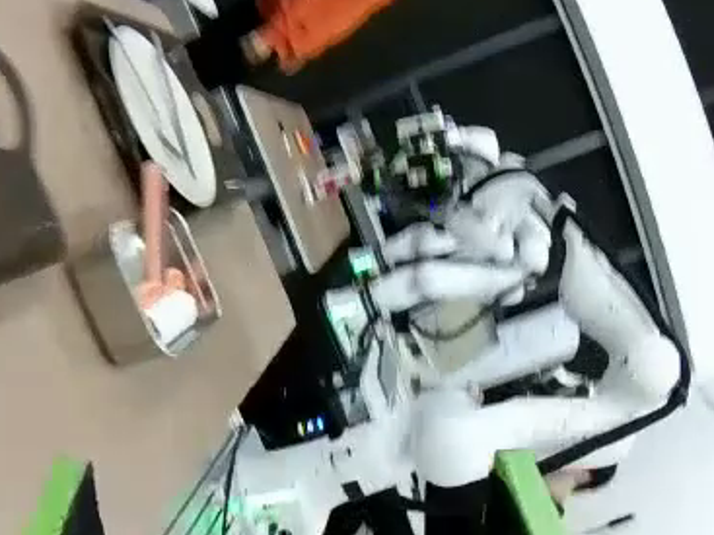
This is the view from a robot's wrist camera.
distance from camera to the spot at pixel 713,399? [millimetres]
About 3707 mm.
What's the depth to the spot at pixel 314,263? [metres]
About 2.167 m.
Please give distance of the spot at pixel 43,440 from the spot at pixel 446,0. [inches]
About 163.8 in.
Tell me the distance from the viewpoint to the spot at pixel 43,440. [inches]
About 17.6 in.
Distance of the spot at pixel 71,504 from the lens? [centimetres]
About 11.4 cm.
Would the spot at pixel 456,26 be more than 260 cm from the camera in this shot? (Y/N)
Y.
